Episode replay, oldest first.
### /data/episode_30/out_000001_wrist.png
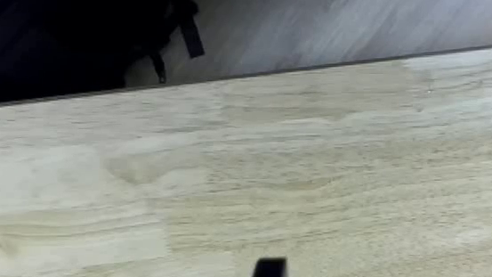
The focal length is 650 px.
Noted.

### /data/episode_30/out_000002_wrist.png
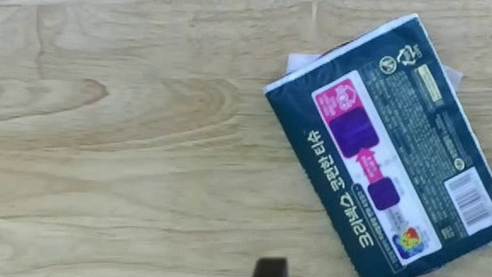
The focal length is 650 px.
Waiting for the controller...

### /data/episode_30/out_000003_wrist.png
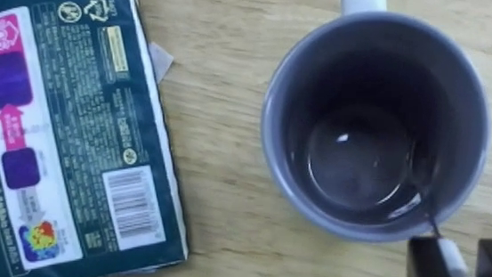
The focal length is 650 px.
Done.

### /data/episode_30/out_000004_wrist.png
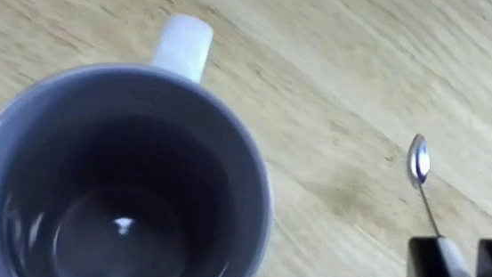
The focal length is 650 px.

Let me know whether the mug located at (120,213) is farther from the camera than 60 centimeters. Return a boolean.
False
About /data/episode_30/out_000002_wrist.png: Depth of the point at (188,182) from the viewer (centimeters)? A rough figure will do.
48
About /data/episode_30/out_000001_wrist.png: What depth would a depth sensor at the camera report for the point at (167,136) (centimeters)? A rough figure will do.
54
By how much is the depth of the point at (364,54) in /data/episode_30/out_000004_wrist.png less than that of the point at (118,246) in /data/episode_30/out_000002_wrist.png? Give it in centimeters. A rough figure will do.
13
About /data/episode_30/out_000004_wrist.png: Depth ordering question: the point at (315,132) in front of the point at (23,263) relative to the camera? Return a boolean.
False
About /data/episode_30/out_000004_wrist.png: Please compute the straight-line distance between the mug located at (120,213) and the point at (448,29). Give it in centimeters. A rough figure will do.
21
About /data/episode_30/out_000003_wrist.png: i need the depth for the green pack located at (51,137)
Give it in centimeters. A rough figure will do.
35
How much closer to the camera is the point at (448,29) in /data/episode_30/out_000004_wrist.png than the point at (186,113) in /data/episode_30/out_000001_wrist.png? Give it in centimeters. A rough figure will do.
15
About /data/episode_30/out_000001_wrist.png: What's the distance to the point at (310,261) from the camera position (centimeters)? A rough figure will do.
54
